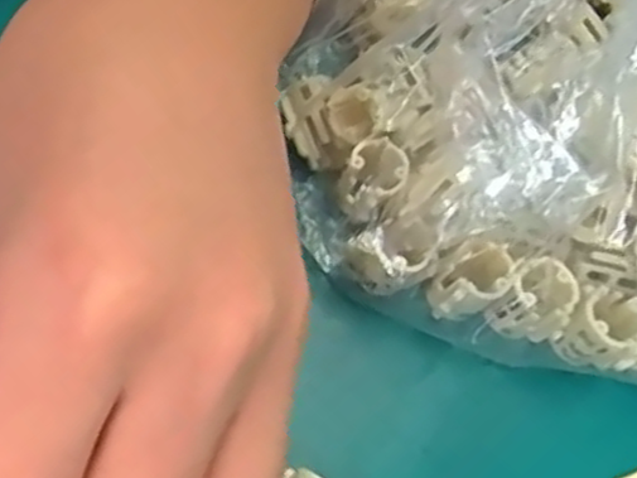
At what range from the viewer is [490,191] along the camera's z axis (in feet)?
0.613

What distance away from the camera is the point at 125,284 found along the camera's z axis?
0.132 meters

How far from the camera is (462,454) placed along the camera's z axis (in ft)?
0.696

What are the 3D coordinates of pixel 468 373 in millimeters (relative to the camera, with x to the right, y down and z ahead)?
(35, 31, 218)

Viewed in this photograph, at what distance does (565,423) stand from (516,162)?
0.231ft

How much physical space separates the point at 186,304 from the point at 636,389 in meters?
0.124

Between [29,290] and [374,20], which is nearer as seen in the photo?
[29,290]

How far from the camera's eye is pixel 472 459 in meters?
0.212

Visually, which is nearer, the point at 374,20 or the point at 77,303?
the point at 77,303

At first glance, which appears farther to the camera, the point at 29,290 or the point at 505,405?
the point at 505,405

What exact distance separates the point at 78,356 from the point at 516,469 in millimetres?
121

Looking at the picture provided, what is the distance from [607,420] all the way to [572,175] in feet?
0.227

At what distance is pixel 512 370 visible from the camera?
0.219 m

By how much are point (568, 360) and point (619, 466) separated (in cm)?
2.5

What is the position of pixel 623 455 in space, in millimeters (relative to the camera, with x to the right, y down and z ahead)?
(68, 48, 215)

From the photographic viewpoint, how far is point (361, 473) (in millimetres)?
207

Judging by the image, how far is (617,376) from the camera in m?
0.217

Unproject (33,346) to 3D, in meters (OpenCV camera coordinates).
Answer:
(-0.044, 0.017, 0.130)

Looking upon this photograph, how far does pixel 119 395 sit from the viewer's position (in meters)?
0.136

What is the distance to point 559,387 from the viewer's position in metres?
0.219

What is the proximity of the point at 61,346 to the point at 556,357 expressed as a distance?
133 millimetres
